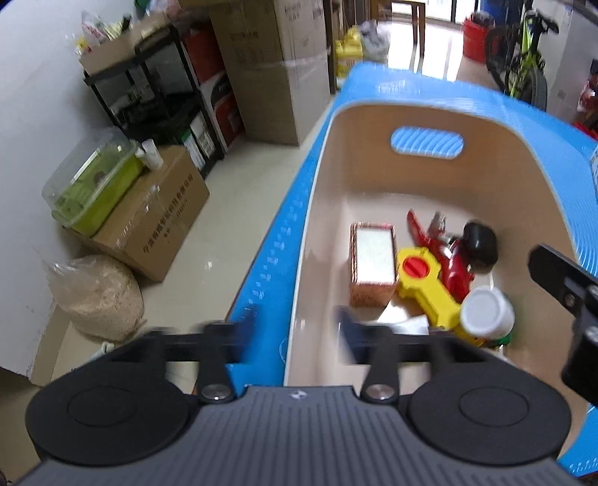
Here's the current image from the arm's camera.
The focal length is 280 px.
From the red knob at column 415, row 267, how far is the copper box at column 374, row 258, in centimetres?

Roughly 5.2 centimetres.

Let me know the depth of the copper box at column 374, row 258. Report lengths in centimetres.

Roughly 21.6 centimetres.

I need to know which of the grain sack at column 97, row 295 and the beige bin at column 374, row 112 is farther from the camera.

The grain sack.

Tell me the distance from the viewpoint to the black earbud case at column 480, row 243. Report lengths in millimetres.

Roughly 242 millimetres.

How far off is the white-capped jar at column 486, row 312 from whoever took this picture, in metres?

Roughly 0.167 metres.

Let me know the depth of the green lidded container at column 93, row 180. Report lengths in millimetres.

Roughly 632 millimetres.

